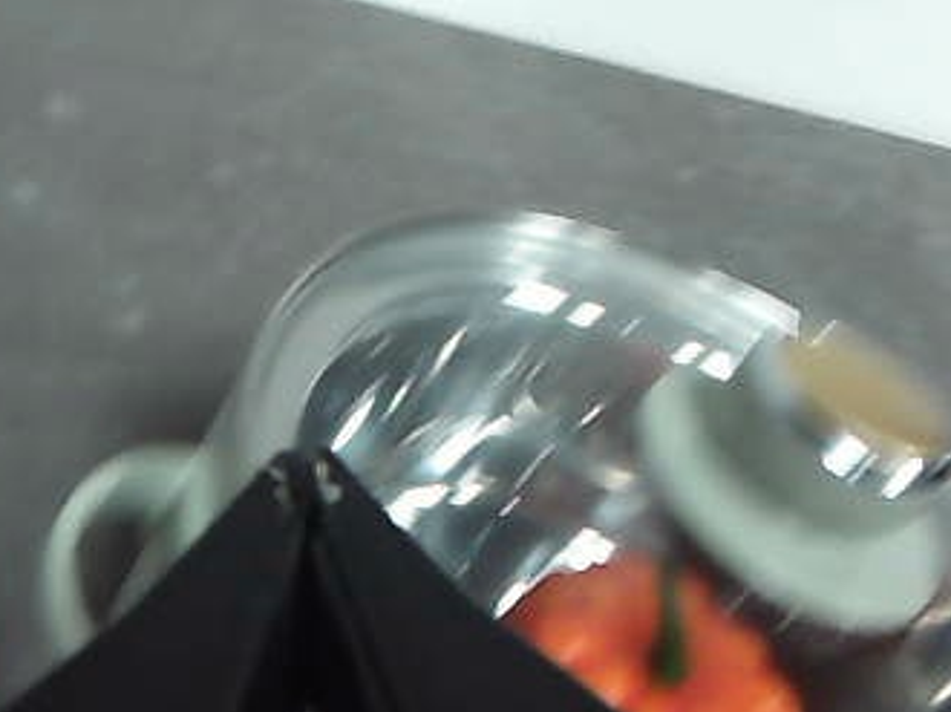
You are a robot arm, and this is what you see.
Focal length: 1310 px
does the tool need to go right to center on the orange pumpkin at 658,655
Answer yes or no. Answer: Yes
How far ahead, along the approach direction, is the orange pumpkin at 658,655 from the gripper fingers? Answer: 13.6cm
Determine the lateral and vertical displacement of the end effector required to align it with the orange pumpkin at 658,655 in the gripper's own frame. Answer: Right by 8.2cm; down by 12.8cm
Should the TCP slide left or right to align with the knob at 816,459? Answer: Right
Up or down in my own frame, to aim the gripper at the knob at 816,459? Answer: Down
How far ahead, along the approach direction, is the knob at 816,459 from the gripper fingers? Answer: 11.9cm
